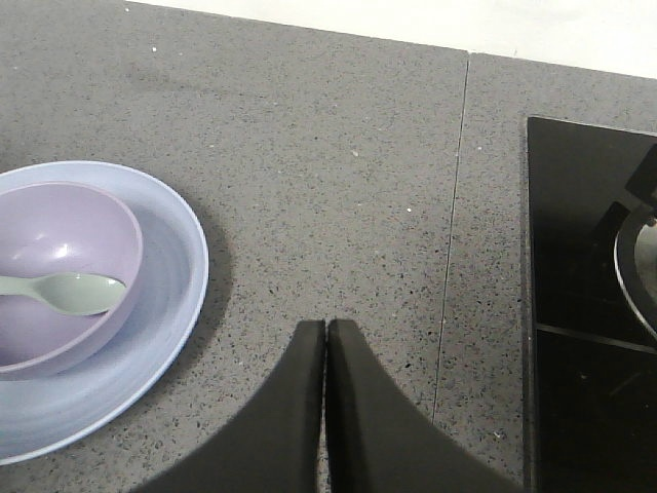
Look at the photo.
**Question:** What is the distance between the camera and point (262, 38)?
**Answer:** 585 mm.

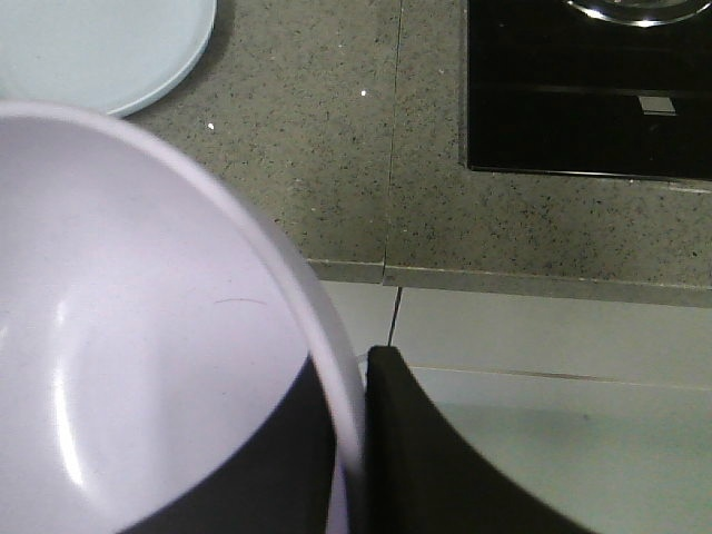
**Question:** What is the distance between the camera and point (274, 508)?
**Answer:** 62 mm.

